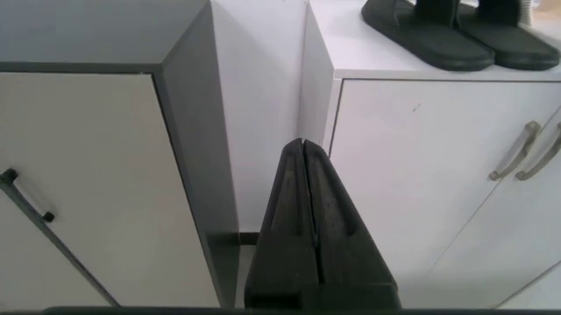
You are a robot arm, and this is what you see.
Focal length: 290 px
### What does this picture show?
A black gripper points toward the space between two pale-fronted cabinets, with a pair of dark, flat-based objects on top of the right one.

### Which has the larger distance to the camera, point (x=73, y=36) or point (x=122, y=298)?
point (x=122, y=298)

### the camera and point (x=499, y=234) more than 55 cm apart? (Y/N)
N.

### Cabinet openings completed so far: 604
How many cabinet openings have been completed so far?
604 cabinet openings

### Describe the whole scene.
Two cabinets with pale fronts stand on either side of a narrow gap with a white wall behind it. The left one has a grey top and side, while the right one is white and has dark objects resting on top. A black gripper reaches up from the bottom of the view.

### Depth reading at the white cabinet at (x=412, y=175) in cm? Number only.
30.3

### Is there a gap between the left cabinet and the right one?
Yes, there is a gap between the two cabinets.

